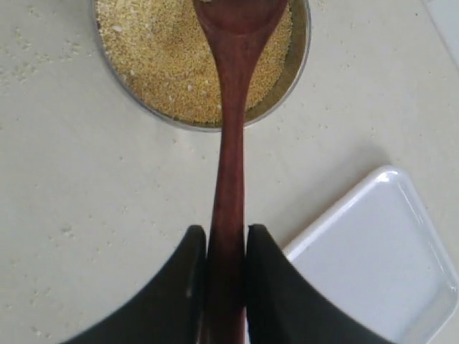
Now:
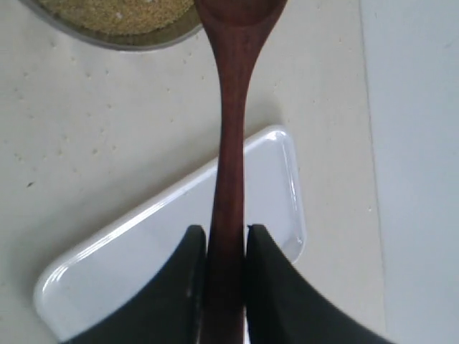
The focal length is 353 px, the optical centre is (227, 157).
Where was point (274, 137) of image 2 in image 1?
[386, 179]
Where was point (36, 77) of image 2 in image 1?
[167, 168]
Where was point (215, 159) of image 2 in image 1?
[328, 211]
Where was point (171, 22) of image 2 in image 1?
[261, 100]
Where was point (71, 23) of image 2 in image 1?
[186, 121]
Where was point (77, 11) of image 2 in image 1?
[189, 111]
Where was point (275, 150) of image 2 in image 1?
[393, 192]
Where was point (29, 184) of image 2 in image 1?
hidden
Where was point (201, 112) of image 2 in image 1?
[304, 168]
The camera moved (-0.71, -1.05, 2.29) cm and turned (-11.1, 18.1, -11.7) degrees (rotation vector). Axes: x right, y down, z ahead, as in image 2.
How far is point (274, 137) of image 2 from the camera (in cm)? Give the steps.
Same point in image 1: (386, 179)
Lens distortion: small
Without the rotation = (386, 179) rotated by (11.1, -18.1, 11.7) degrees = (265, 130)
Parallax in x = 265 - 274 = -9 px, too small to triangulate
Estimated depth ≈ 35.3 cm
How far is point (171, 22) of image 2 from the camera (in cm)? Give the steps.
Same point in image 1: (261, 100)
Lens distortion: small
Without the rotation = (261, 100) rotated by (11.1, -18.1, 11.7) degrees = (167, 22)
Parallax in x = 167 - 171 = -4 px, too small to triangulate
Estimated depth ≈ 20.8 cm
